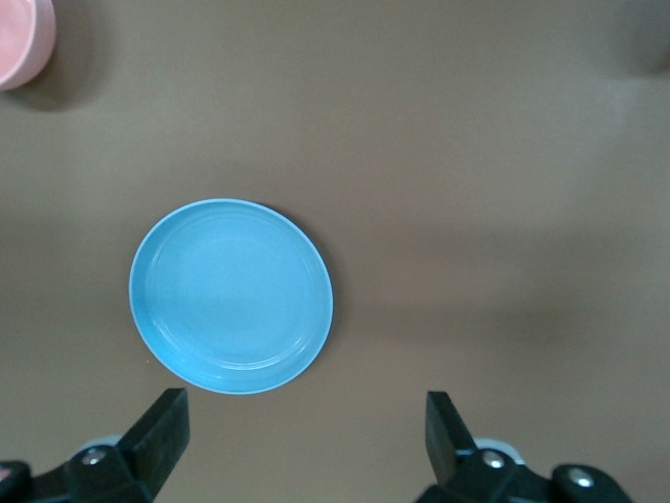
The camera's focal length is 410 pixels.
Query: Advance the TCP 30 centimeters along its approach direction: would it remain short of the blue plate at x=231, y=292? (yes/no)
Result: no
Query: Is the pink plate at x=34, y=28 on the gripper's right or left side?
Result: left
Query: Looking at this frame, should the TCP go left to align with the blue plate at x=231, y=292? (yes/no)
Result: yes
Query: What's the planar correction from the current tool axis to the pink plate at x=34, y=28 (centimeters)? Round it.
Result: 22 centimeters left, 22 centimeters up
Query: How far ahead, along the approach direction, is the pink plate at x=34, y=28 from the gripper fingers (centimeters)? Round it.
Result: 18 centimeters
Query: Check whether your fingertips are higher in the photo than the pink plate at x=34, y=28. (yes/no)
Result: no
